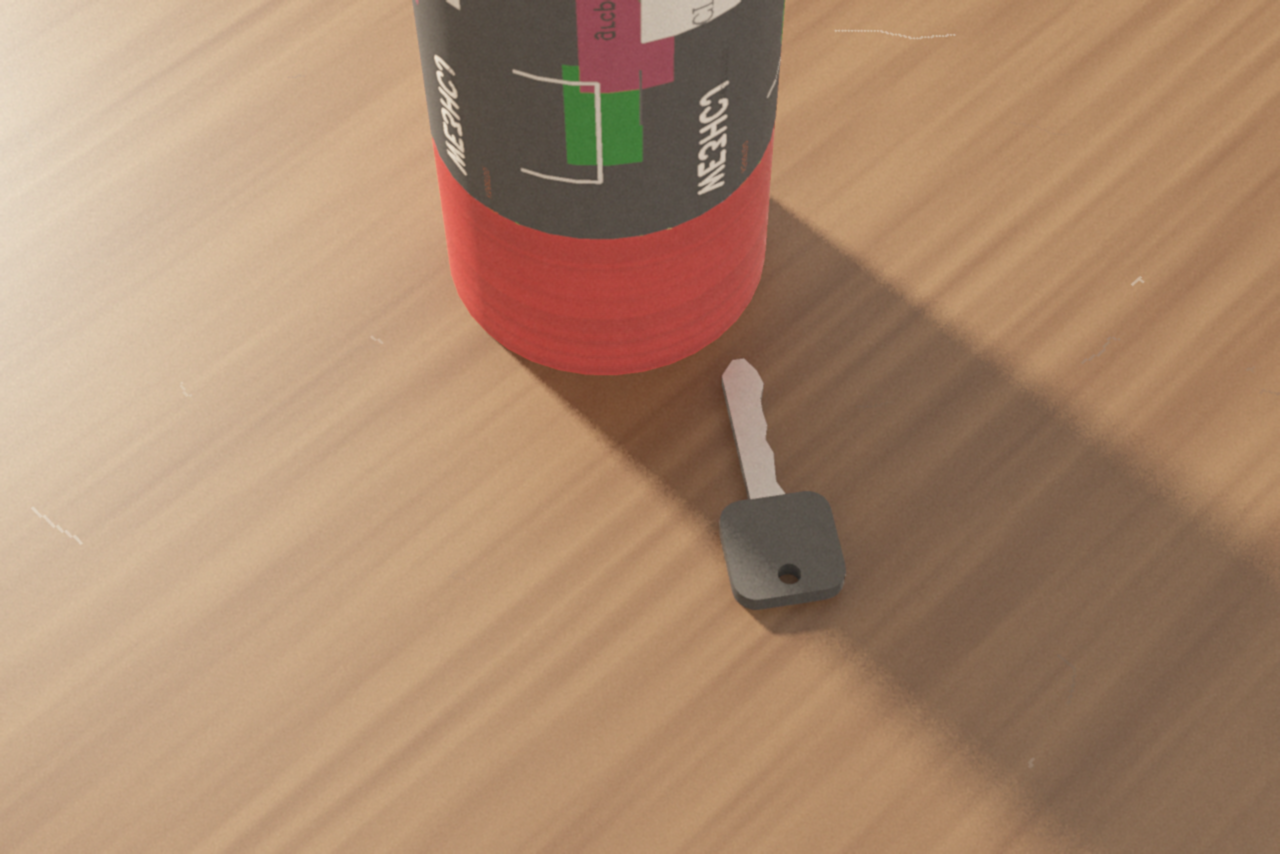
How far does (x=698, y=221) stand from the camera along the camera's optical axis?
33.3cm

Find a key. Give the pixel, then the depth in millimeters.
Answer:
(773, 516), 342 millimeters

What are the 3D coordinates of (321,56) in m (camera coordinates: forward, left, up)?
(0.405, 0.065, 0.075)

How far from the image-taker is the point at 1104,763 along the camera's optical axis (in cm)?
32.2

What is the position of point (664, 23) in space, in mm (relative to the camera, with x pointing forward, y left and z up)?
(289, -4, 58)

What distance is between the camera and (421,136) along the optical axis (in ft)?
1.291

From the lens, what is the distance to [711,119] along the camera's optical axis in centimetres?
31.3

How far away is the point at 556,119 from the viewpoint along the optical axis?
30.5cm

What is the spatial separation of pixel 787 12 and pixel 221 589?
0.168 m

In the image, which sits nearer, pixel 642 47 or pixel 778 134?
pixel 642 47

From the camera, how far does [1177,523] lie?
34.6 cm

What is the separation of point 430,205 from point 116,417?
0.072 meters

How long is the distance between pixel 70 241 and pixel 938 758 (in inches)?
7.44

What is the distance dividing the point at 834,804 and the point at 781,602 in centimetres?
3.6

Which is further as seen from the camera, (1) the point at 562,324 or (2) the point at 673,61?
(1) the point at 562,324

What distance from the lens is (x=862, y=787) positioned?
1.049ft

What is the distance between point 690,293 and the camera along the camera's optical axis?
349 mm

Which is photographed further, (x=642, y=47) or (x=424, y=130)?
(x=424, y=130)
